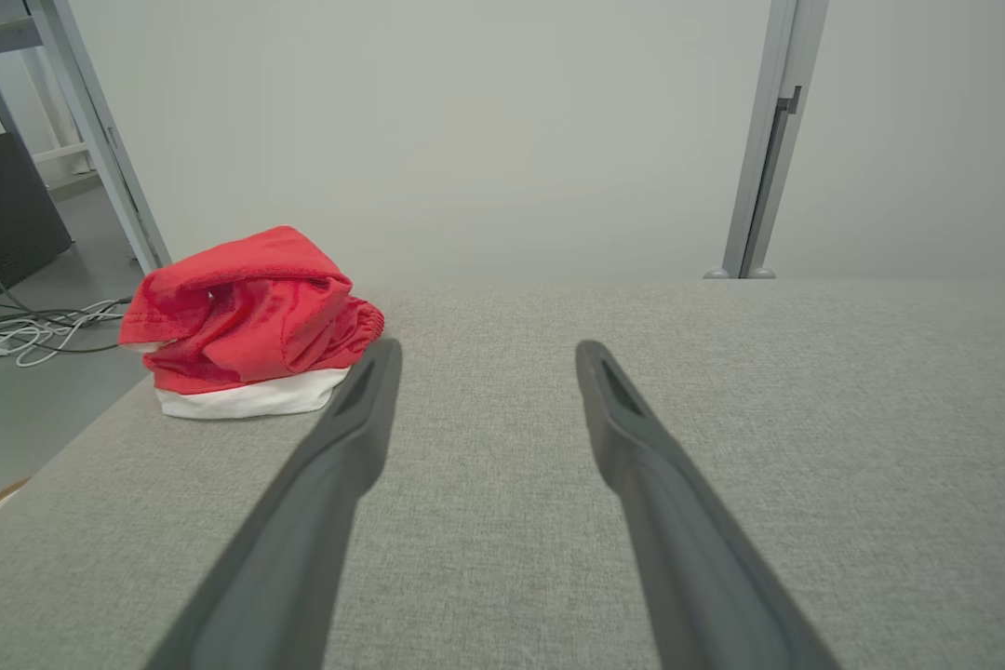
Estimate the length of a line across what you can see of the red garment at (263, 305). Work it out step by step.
Actual span ≈ 14.7 cm
Endpoints: (121, 331), (349, 290)
Span in pixels = √((349 - 121)² + (331 - 290)²) = 232 px
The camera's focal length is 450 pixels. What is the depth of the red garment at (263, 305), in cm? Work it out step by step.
Depth = focal length × actual span / span in pixels = 450 × 14.7 / 232 = 28.5 cm
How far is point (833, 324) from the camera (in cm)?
33.7
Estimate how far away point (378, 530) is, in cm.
22.2
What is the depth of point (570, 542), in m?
0.208
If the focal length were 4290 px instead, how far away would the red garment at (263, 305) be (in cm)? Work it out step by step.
Depth = focal length × actual span / span in pixels = 4290 × 14.7 / 232 = 271.8 cm
